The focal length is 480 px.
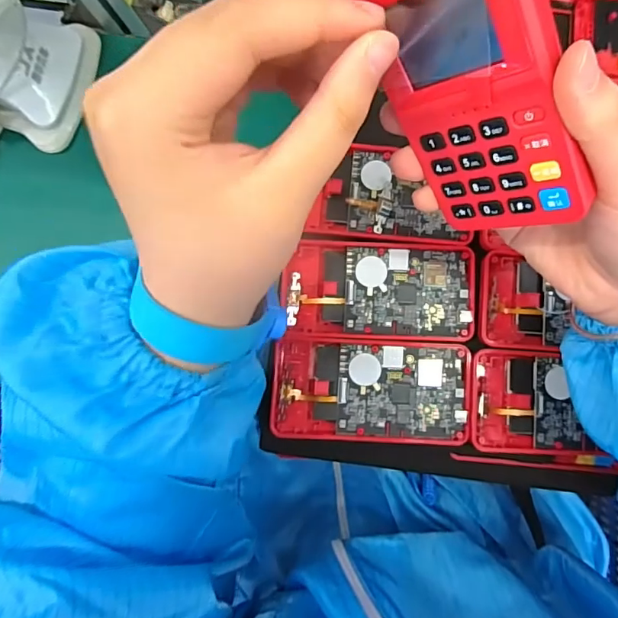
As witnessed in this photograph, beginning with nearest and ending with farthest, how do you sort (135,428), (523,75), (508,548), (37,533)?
1. (523,75)
2. (135,428)
3. (37,533)
4. (508,548)

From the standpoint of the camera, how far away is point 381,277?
0.989ft

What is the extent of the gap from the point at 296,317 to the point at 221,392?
10.1 cm

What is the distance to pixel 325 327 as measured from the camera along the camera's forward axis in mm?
308

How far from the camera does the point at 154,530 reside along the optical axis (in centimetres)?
25.5

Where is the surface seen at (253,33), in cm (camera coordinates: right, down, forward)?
(-1.4, -7.5, 13.0)

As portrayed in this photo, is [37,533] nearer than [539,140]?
No

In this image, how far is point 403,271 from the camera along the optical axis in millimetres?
300

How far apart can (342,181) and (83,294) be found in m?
0.165

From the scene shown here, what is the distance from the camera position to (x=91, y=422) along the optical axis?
7.08 inches

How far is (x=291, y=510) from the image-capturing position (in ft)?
1.417

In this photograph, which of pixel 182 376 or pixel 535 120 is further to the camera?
pixel 182 376

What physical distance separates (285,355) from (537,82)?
0.211m

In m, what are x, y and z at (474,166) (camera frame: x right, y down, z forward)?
(0.064, -0.054, 0.173)

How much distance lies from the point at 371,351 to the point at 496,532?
0.215 metres

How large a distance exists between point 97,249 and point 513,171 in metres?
0.174

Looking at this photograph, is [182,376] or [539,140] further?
[182,376]

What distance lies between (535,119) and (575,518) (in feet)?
1.579

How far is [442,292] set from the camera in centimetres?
29.7

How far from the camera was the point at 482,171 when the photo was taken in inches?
6.78

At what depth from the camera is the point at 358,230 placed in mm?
309

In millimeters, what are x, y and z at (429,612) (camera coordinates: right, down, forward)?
(71, 170, 267)

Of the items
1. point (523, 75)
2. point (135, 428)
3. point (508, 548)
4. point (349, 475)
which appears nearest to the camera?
point (523, 75)
